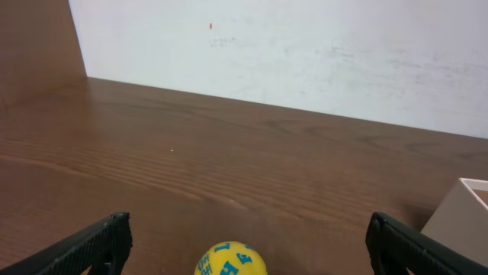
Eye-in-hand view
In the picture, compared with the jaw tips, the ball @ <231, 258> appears lower.
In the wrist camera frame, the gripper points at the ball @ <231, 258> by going down.
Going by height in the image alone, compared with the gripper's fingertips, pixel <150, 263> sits lower.
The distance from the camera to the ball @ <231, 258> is 19.4 centimetres.
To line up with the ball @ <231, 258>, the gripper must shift left.
